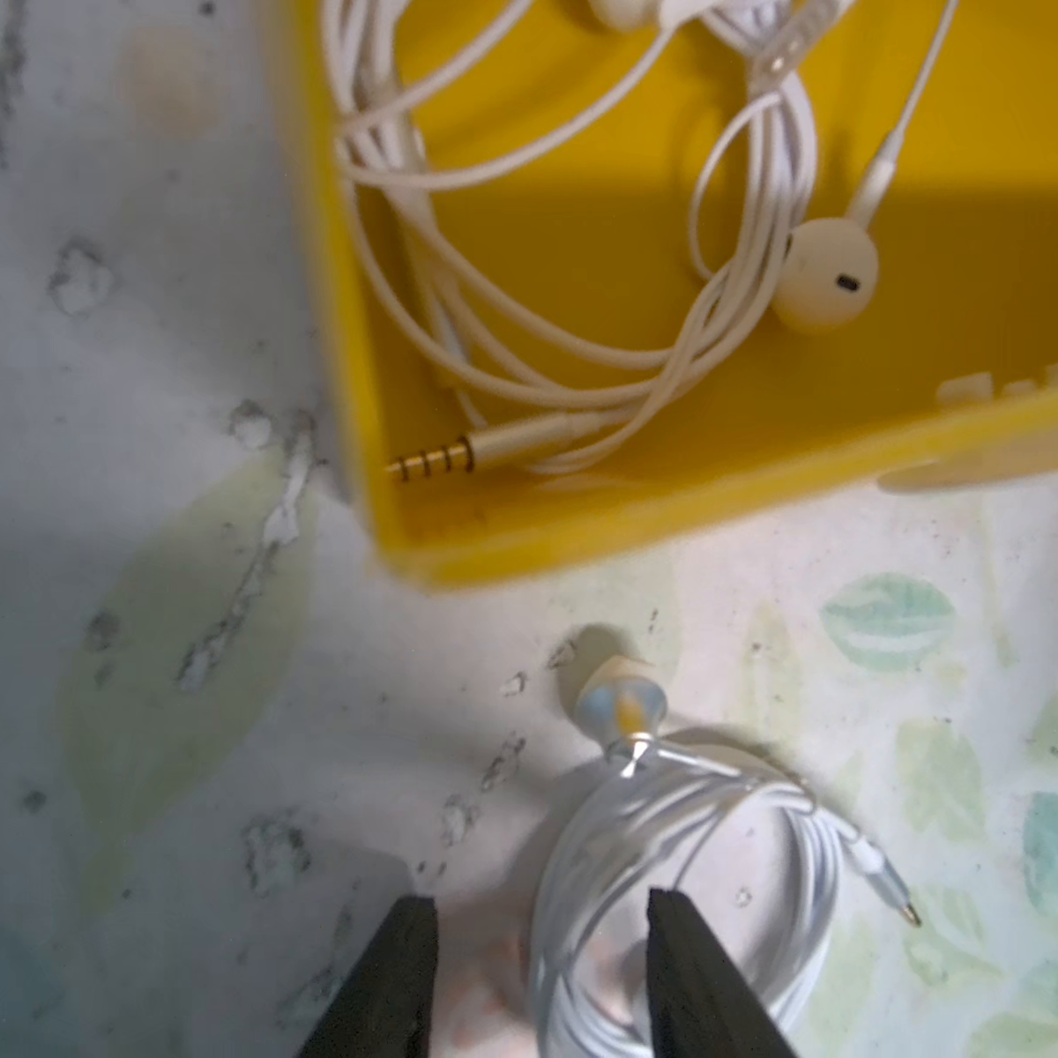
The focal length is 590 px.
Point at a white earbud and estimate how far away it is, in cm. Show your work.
Location: (826, 284)
Endpoints: (783, 263), (874, 291)
Size in pixels = sqrt((874 - 783)**2 + (291 - 263)**2) = 95 px
Physical size ~ 1.4 cm
Depth = focal length * physical size / size in pixels = 590 * 1.4 / 95 = 8.7 cm
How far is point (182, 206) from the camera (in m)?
0.078
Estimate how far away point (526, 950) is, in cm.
10.4
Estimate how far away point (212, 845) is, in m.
0.086
